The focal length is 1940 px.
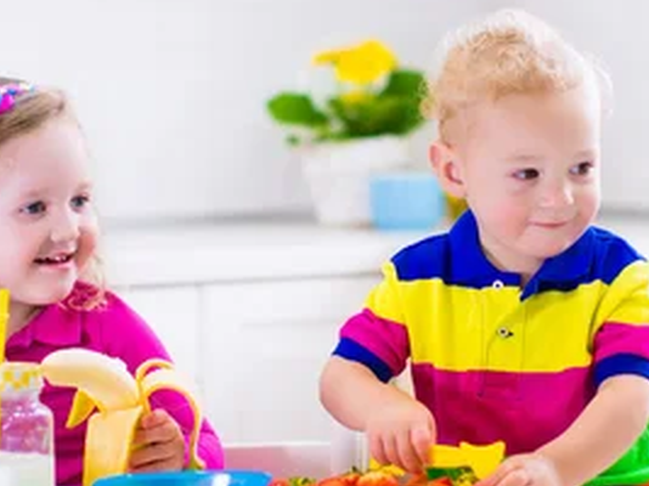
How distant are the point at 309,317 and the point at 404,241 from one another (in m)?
0.26

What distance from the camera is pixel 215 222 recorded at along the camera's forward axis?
13.0ft

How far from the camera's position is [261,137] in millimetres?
4043

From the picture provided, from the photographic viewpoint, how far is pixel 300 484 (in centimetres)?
163

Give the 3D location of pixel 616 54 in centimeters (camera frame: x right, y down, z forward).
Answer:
(59, -38, 392)

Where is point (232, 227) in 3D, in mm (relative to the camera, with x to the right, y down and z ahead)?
(-181, -31, 3805)

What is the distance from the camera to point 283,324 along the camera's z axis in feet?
10.7

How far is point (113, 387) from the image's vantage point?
168 centimetres

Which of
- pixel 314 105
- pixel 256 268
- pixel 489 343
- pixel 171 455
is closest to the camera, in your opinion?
pixel 171 455

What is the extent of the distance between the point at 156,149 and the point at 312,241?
67cm

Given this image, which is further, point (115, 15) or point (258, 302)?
point (115, 15)

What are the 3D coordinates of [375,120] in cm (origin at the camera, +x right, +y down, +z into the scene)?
(10, -24, 373)

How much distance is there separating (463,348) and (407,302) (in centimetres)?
8

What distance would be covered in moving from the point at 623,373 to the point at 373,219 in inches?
70.0

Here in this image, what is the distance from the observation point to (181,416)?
203cm

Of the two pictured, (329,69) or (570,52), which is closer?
(570,52)

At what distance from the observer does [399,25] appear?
4.17 metres

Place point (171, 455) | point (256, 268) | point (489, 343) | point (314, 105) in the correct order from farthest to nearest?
point (314, 105) → point (256, 268) → point (489, 343) → point (171, 455)

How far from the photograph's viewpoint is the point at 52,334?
7.04 feet

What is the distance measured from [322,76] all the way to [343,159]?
182 millimetres

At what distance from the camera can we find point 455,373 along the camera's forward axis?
2.08 meters

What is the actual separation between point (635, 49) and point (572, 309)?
1.93 metres

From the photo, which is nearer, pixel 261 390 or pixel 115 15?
pixel 261 390
